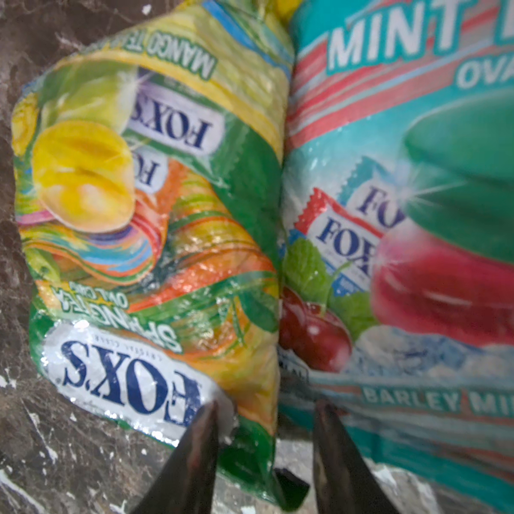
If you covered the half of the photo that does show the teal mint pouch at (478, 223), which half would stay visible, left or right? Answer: left
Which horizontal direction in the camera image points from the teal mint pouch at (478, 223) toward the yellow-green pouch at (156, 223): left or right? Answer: left
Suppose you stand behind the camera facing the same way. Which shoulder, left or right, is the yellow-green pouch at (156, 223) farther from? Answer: right
